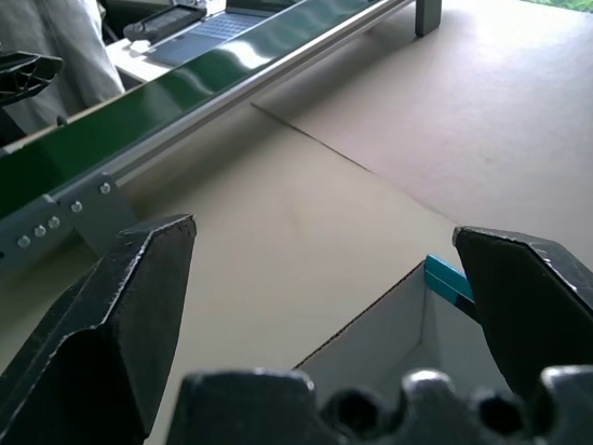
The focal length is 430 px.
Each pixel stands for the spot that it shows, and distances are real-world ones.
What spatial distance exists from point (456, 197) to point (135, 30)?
76.5cm

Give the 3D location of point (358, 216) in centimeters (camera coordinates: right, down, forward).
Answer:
(4.5, -0.5, 31.3)

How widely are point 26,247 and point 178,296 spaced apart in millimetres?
232

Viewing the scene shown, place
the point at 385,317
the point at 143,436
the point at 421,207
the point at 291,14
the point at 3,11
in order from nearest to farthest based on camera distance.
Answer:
the point at 143,436 < the point at 385,317 < the point at 421,207 < the point at 291,14 < the point at 3,11

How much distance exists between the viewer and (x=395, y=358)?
20.9 centimetres

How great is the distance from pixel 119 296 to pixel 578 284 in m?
0.070

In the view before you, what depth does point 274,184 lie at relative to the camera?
35.9 centimetres

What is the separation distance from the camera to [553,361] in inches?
2.67

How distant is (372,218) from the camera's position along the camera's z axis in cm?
30.9

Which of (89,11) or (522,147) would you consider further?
(89,11)

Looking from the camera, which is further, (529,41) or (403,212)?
(529,41)

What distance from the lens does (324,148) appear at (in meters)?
0.387

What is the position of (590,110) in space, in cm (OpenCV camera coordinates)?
(25.2, -9.6, 36.1)

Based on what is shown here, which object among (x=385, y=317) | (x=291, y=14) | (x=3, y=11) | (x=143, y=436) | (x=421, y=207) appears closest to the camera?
(x=143, y=436)

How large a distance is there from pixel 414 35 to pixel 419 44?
0.029 metres

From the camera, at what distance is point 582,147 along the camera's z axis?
329mm

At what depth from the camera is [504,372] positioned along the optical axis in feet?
0.265

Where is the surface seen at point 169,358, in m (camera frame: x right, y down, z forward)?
(-0.023, 0.025, 0.079)

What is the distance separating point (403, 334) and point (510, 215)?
0.144 metres

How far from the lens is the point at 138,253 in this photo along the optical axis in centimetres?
7.1

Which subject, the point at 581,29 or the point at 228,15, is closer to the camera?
the point at 581,29

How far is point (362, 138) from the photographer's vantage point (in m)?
0.387
